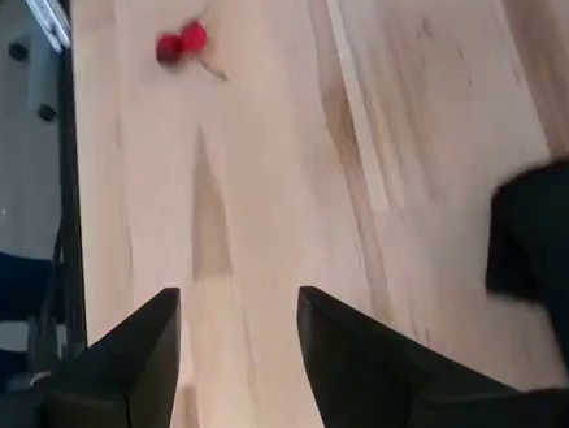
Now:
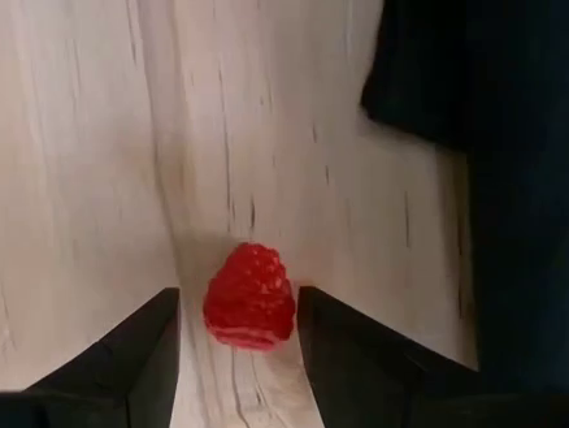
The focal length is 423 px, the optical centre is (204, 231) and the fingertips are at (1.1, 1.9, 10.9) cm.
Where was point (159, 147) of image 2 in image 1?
[374, 302]
